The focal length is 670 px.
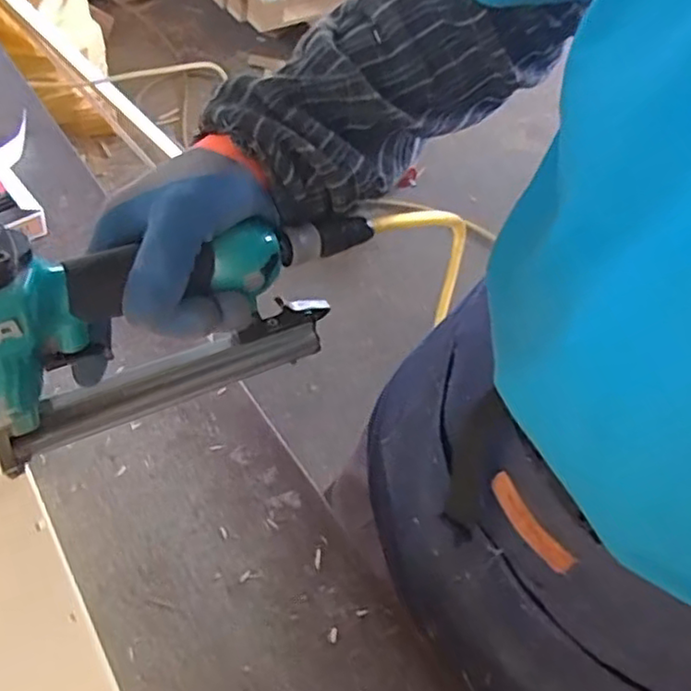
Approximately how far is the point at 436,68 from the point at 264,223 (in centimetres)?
14.9

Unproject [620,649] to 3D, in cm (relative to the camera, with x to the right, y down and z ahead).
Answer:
(15.3, 16.9, 41.8)

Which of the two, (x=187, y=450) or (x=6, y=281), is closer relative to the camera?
(x=6, y=281)

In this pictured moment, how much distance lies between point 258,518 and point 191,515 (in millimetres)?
52

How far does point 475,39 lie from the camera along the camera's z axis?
1.340 feet

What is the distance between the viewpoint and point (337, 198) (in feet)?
1.296

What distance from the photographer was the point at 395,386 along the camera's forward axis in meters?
0.692

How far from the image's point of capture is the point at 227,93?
374mm

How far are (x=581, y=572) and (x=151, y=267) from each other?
289mm

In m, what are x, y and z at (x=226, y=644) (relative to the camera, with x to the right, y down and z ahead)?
(-0.086, 0.205, 0.486)

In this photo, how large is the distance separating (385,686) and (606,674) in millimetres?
145

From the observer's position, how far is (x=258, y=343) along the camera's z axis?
439mm

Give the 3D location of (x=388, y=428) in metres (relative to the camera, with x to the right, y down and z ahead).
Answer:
(0.039, 0.078, 0.695)

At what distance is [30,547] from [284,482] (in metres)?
0.229

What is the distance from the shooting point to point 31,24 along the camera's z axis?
55.85 inches

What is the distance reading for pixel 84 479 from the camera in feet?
1.727

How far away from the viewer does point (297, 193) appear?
1.260ft

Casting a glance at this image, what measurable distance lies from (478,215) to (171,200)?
5.581 feet

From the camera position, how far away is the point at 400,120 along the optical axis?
40.3cm
